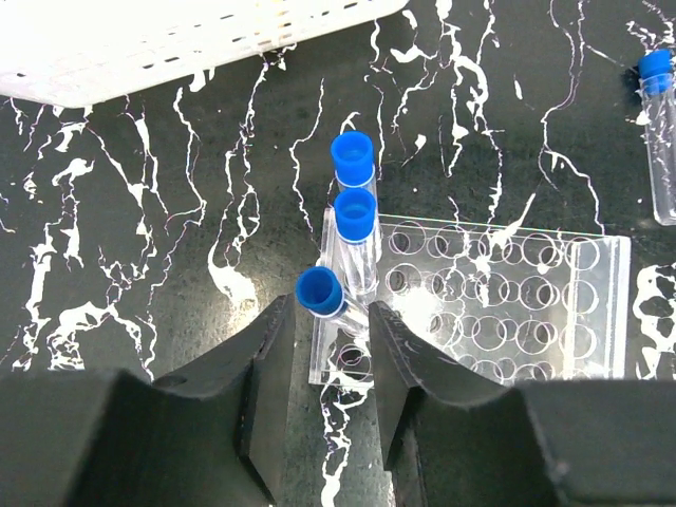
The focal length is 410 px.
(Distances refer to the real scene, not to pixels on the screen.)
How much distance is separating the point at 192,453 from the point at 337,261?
155mm

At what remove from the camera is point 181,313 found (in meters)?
0.208

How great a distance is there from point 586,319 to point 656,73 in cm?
13.0

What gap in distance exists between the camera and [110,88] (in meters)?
0.196

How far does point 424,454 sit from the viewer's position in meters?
0.072

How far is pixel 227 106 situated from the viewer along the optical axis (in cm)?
21.6

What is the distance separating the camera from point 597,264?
206mm

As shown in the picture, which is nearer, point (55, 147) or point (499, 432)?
point (499, 432)

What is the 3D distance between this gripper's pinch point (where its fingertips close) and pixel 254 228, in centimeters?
8.2

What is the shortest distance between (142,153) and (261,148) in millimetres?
63

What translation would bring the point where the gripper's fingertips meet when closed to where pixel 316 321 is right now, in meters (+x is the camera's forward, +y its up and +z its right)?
(0.059, -0.013, -0.010)

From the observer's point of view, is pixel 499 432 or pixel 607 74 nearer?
pixel 499 432

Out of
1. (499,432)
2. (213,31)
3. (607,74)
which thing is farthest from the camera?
(607,74)

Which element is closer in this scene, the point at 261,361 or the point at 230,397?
the point at 230,397

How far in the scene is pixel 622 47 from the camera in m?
0.218

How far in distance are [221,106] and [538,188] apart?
6.74 inches

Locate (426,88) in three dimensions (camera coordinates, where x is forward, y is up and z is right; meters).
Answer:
(0.217, 0.089, 0.046)

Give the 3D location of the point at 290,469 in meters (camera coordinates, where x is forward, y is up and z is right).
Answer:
(0.203, -0.105, -0.024)

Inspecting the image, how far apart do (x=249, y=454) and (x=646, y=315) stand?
218mm

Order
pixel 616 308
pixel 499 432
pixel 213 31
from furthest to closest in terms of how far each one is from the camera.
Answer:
pixel 616 308, pixel 213 31, pixel 499 432

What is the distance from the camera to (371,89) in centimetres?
21.7

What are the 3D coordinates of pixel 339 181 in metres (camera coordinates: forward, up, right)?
(0.132, 0.024, 0.000)

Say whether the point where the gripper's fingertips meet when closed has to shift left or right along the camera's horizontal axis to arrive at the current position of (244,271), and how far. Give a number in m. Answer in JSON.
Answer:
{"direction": "left", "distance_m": 0.046}

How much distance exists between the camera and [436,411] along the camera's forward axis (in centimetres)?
6.4

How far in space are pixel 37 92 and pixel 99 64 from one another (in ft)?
0.115

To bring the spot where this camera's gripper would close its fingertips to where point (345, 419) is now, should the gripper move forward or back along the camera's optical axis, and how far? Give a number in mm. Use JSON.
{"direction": "forward", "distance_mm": 56}

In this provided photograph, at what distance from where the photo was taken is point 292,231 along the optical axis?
0.693 feet
